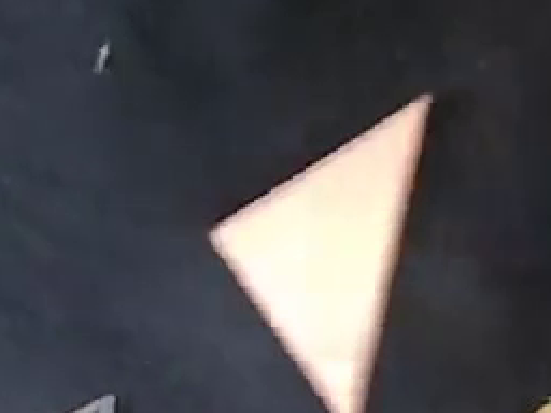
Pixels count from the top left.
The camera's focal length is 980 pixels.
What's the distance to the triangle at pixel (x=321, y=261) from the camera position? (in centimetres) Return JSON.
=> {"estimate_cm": 14.2}
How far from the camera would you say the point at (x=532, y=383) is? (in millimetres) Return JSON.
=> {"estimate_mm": 143}
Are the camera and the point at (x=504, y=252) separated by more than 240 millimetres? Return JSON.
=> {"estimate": false}
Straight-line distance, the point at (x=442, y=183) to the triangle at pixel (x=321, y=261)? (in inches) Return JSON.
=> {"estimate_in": 0.8}
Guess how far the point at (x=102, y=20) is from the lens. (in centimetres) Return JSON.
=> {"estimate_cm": 14.0}
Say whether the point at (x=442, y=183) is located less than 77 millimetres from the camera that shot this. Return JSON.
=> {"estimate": false}
